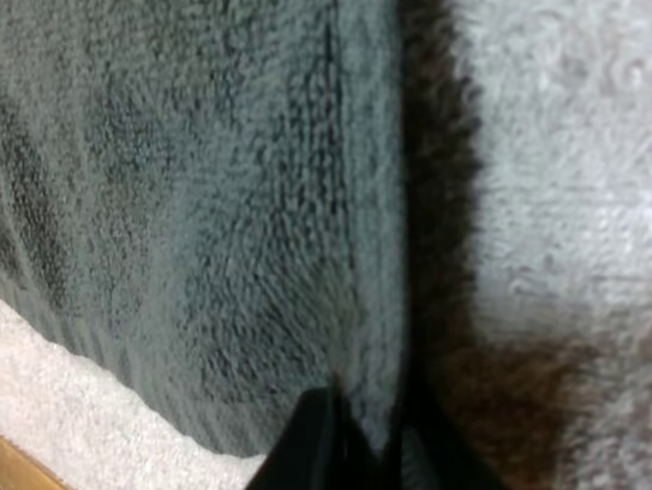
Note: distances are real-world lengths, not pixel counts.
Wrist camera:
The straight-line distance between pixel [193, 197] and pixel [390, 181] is 2.0 inches.
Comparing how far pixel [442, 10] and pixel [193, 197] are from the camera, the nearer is pixel [442, 10].
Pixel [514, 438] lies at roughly 4.0 inches from the camera.
